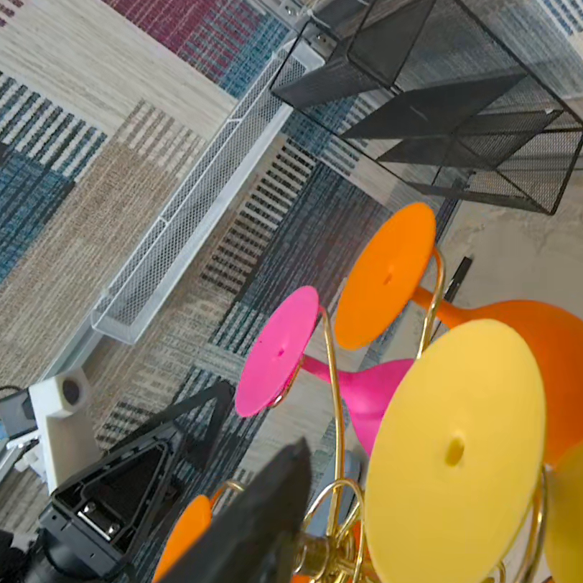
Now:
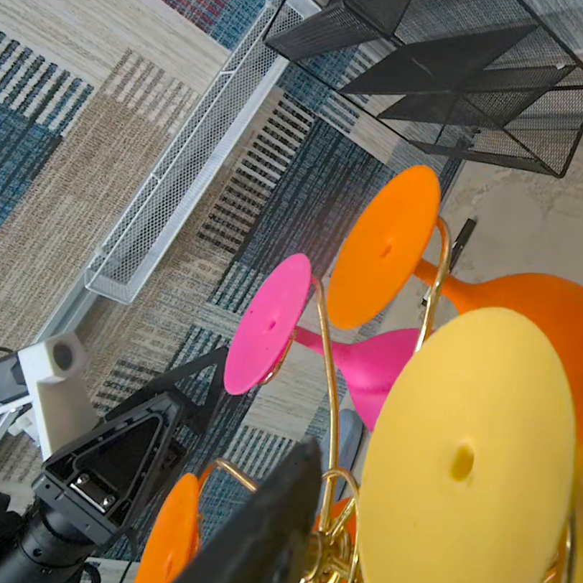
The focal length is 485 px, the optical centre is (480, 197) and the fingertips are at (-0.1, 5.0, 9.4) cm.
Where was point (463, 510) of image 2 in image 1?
[455, 489]
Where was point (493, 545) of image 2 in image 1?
[482, 510]
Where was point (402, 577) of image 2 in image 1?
[403, 543]
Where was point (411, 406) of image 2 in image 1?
[409, 407]
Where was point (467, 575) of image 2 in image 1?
[460, 536]
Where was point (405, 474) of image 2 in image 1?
[405, 462]
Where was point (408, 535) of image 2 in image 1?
[408, 510]
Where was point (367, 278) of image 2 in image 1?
[370, 302]
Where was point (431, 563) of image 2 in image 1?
[428, 531]
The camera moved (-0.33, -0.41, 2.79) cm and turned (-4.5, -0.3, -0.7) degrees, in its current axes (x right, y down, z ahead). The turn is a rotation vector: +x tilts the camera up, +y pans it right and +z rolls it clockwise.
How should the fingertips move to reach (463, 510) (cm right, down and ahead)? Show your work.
Same point in image 1: (455, 489)
Lens distortion: small
Corrected for the turn = (455, 489) rotated by (4.5, 0.3, 0.7) degrees = (455, 439)
Parallax in y = 439 − 510 = -71 px
Pixels from centre = 439 − 197 = 242 px
Depth = (focal length × move down − pixels from centre × move ahead) ÷ parallax = (485 × (-0.41) − 242 × 2.79) ÷ (-71) = (-198.85 − 675.18) ÷ (-71) = -874.03 ÷ (-71) = 12.3 cm
Right of the camera ≈ -0.4 cm
Down from the camera ≈ 7.4 cm
Offset = (right, down, depth) − fingertips = (-0.4, 7.4, 12.3) − (-0.1, 5.0, 9.4) = (-0.3, 2.4, 2.9) cm
Would closing now pinch that exact spot? no
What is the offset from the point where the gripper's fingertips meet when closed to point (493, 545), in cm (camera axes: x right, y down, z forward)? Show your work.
Same point in image 1: (482, 510)
Lens distortion: small
Corrected for the turn = (482, 510) rotated by (4.5, 0.3, 0.7) degrees = (481, 459)
Parallax in y = 459 − 545 = -86 px
Pixels from centre = 459 − 197 = 262 px
Depth = (focal length × move down − pixels from centre × move ahead) ÷ parallax = (485 × (-0.41) − 262 × 2.79) ÷ (-86) = (-198.85 − 730.98) ÷ (-86) = -929.83 ÷ (-86) = 10.8 cm
Right of the camera ≈ 0.3 cm
Down from the camera ≈ 7.3 cm
Offset = (right, down, depth) − fingertips = (0.3, 7.3, 10.8) − (-0.1, 5.0, 9.4) = (0.4, 2.3, 1.4) cm
Would closing now pinch that exact spot? no
